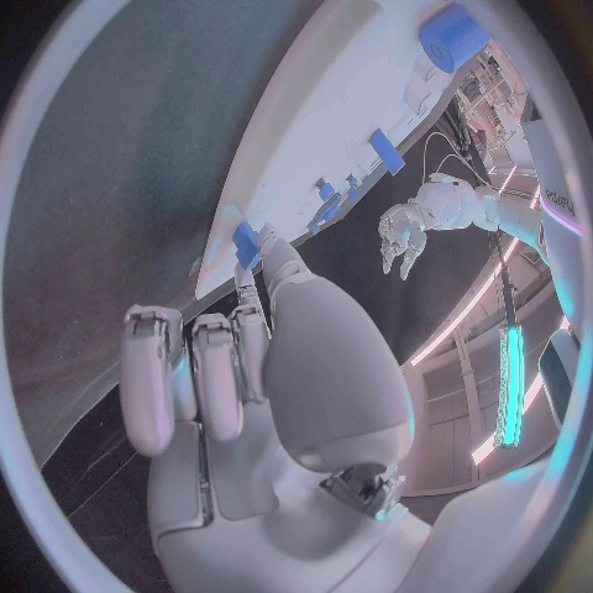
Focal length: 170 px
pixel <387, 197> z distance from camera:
0.639 m.
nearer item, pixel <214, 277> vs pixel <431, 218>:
Pixel <214, 277>.
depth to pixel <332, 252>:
1.160 m.
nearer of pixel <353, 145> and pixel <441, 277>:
Pixel <353, 145>.
